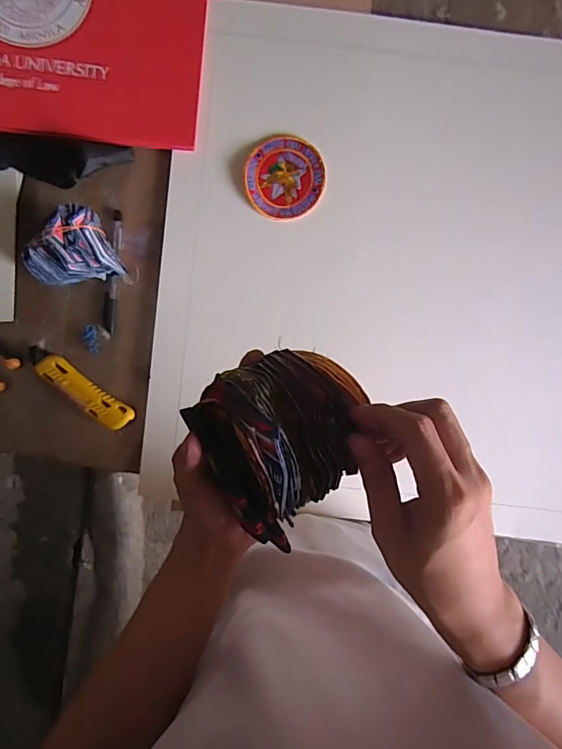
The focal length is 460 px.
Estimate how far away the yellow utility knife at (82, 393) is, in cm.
55.1
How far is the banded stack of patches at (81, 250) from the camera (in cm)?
50.9
